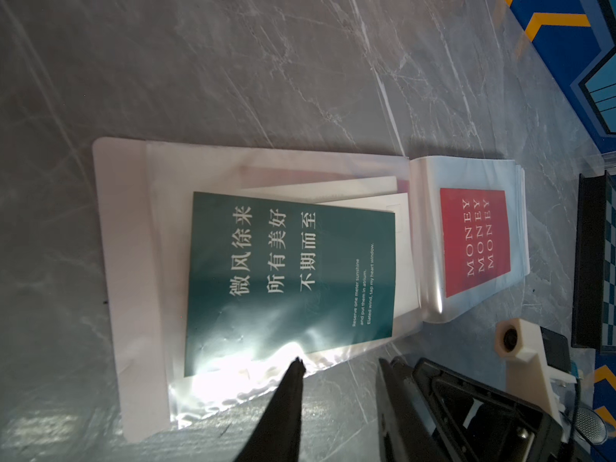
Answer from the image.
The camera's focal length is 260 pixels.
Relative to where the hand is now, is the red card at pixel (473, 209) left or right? right
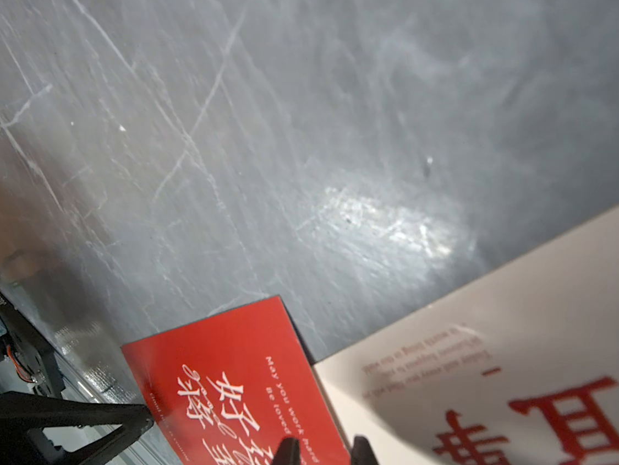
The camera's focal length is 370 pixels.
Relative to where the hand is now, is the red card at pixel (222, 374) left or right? left
